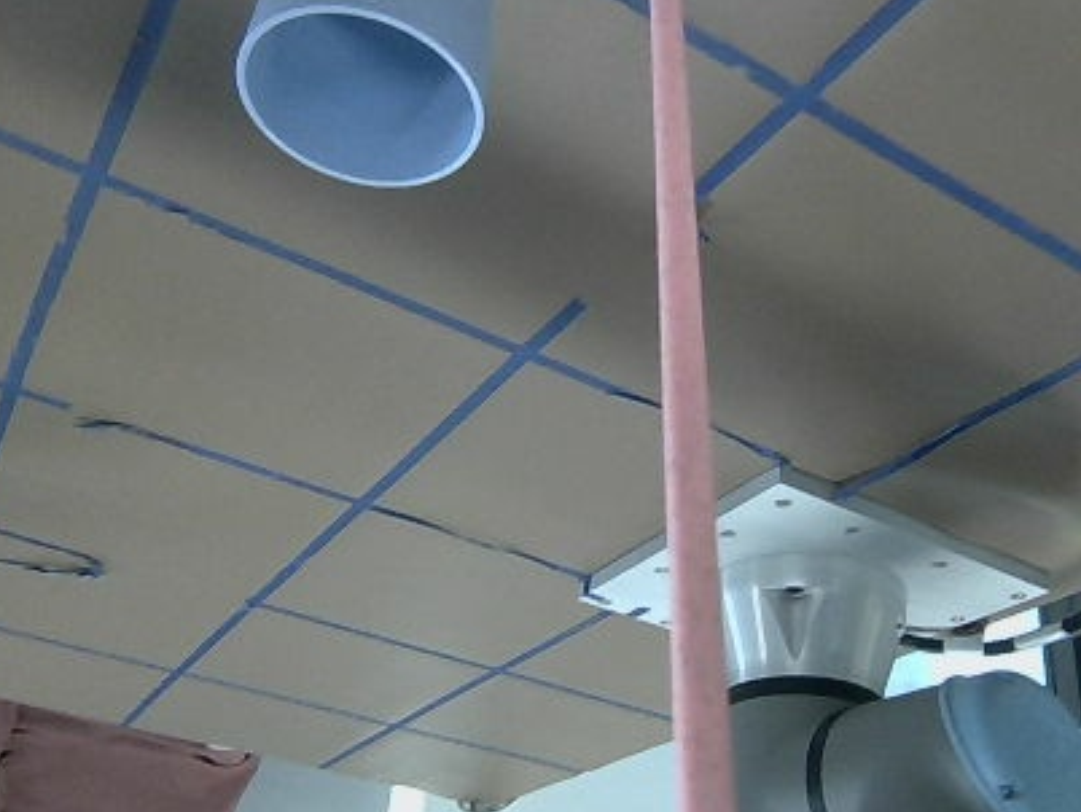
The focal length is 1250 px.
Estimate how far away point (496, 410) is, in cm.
76.4
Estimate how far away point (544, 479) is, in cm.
83.6
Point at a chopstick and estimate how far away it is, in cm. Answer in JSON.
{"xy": [676, 385], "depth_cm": 18.5}
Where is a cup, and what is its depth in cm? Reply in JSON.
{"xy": [377, 49], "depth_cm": 44.0}
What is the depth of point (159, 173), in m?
0.596
